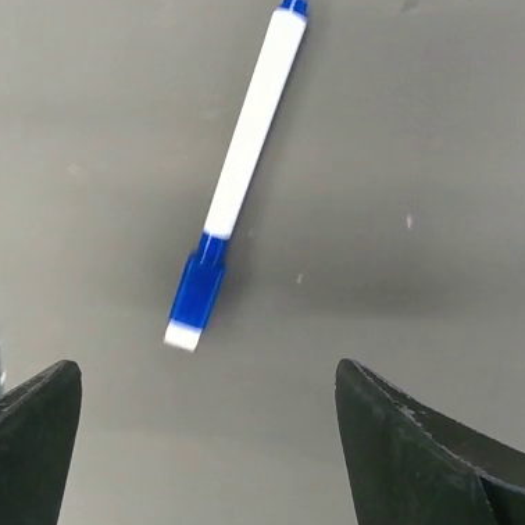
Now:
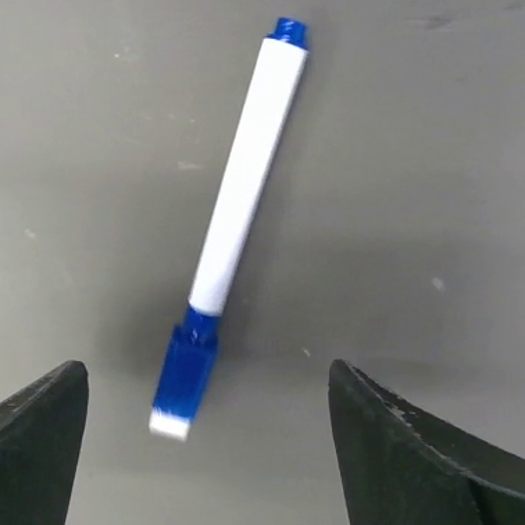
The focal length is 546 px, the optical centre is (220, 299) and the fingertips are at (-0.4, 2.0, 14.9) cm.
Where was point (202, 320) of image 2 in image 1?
[214, 242]
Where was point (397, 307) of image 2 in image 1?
[374, 240]
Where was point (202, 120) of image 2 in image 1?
[221, 77]
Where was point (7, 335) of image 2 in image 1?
[47, 258]
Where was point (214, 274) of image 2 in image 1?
[225, 205]
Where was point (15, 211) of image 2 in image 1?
[64, 149]
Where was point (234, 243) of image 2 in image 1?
[243, 180]
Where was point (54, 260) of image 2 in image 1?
[93, 191]
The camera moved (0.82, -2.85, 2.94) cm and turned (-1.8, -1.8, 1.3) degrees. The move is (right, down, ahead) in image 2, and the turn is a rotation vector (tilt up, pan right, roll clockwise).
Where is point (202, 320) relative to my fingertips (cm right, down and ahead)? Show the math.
In image 1: (214, 242)
Lens distortion: small
Without the rotation = (214, 242) rotated by (1.8, 1.8, -1.3) degrees = (230, 225)
Shift in y = 225 - 320 = -95 px
Pixels from centre = 225 - 299 = -74 px
Depth = (focal length * move down - pixels from centre * move ahead) / shift = (546 * (-2.85) - (-74) * 2.94) / (-95) = (-1556.1 - (-217.56)) / (-95) = -1338.54 / (-95) = 14.1 cm
Right of the camera = (x - centre x) * depth / focal length = (202 - 220) * 14.1 / 546 = -0.5 cm
Down from the camera = (y - centre y) * depth / focal length = (320 - 299) * 14.1 / 546 = 0.5 cm
Offset = (right, down, depth) - fingertips = (-0.5, 0.5, 14.1) - (-0.4, 2.0, 14.9) = (-0.1, -1.5, -0.8) cm
If I closed now, would that point be between the fingertips? maybe
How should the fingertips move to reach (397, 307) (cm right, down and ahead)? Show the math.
In image 1: (374, 240)
Lens distortion: small
Without the rotation = (374, 240) rotated by (1.8, 1.8, -1.3) degrees = (392, 218)
Shift in y = 218 - 307 = -89 px
Pixels from centre = 218 - 299 = -81 px
Depth = (focal length * move down - pixels from centre * move ahead) / shift = (546 * (-2.85) - (-81) * 2.94) / (-89) = (-1556.1 - (-238.14)) / (-89) = -1317.96 / (-89) = 14.8 cm
Right of the camera = (x - centre x) * depth / focal length = (397 - 220) * 14.8 / 546 = 4.8 cm
Down from the camera = (y - centre y) * depth / focal length = (307 - 299) * 14.8 / 546 = 0.2 cm
Offset = (right, down, depth) - fingertips = (4.8, 0.2, 14.8) - (-0.4, 2.0, 14.9) = (5.2, -1.8, -0.1) cm
If I closed now, would that point be between the fingertips? no
